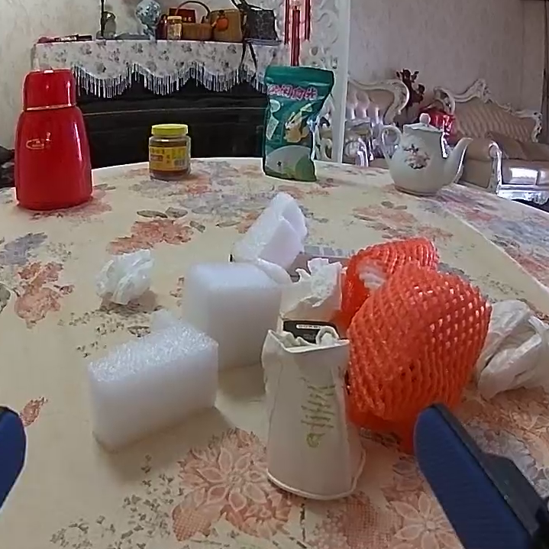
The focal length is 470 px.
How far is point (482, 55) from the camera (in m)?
4.093
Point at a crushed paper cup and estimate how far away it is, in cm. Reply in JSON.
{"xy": [311, 414], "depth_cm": 22.7}
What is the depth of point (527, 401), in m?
0.304
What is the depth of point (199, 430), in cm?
28.9
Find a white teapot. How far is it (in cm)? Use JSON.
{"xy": [422, 155], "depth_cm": 87.2}
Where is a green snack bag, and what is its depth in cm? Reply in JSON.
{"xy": [296, 124], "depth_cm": 93.1}
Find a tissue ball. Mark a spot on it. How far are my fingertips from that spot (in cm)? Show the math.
Where the fingertips would meet: pixel (220, 401), depth ≈ 13.1 cm
Tissue ball: pixel (128, 273), depth ≈ 44.3 cm
Forward = object depth − fingertip depth = 44.3 − 13.1 = 31.2 cm
Right of the fingertips ≈ -8.7 cm
Down from the fingertips ≈ -4.0 cm
Straight-line distance = √(forward² + right² + down²) = √(31.2² + (-8.7)² + (-4.0)²) = 32.6 cm
